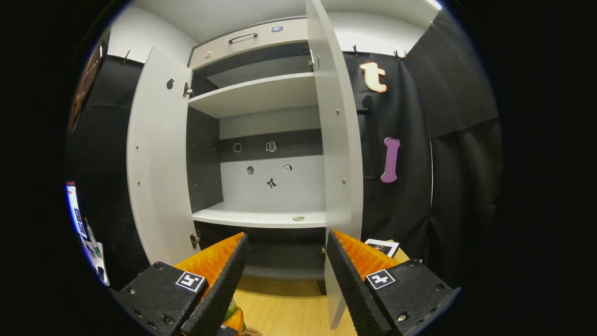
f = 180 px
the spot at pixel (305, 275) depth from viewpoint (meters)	0.427
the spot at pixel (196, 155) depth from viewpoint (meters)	0.624
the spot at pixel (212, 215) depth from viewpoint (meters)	0.543
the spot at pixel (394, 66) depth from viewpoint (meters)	0.798
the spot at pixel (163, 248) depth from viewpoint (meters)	0.365
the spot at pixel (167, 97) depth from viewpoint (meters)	0.411
